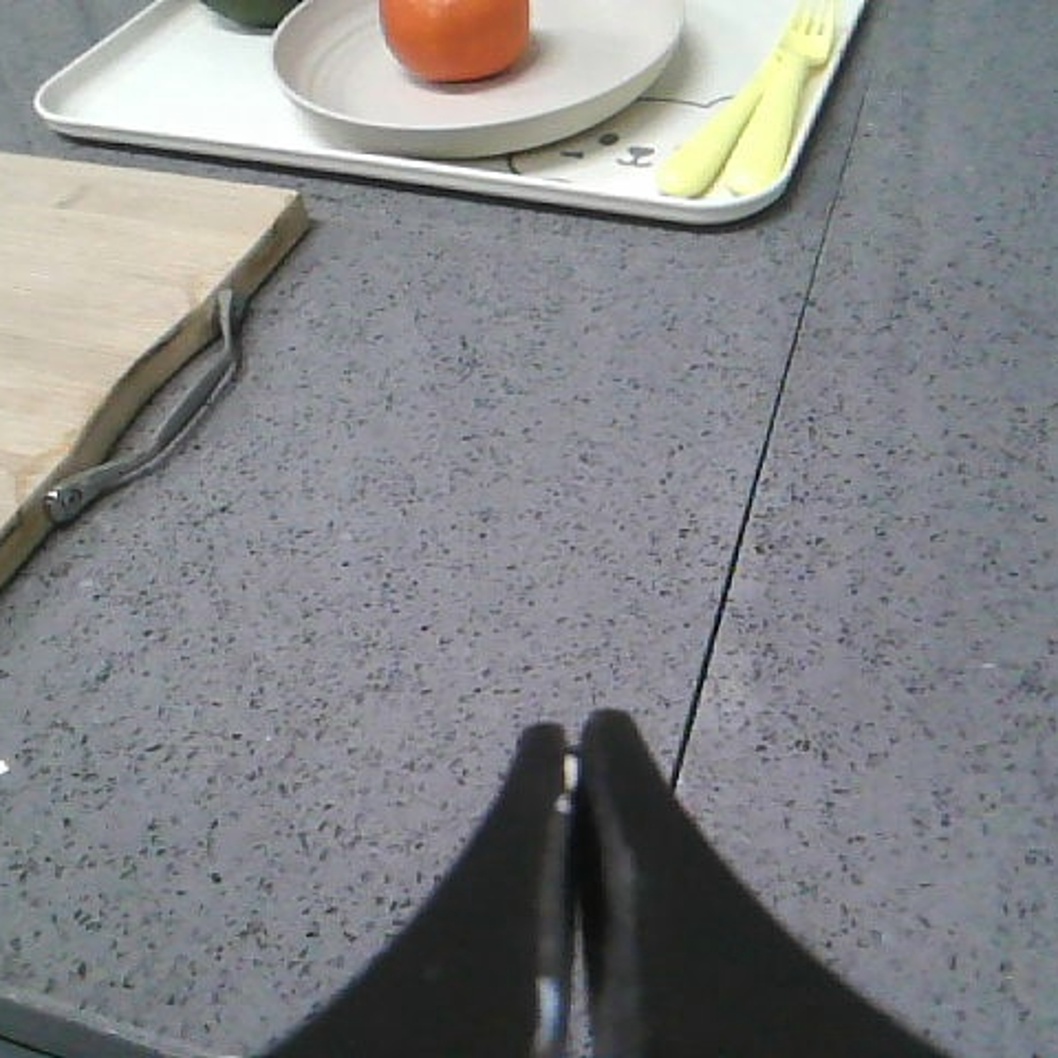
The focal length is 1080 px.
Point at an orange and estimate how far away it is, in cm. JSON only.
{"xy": [437, 38], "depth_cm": 50.4}
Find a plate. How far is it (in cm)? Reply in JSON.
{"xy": [594, 54], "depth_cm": 55.8}
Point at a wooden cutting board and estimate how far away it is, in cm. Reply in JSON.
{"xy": [45, 287], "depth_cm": 42.5}
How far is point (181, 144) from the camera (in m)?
0.510
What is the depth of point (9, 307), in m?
0.419
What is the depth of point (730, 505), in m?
0.344
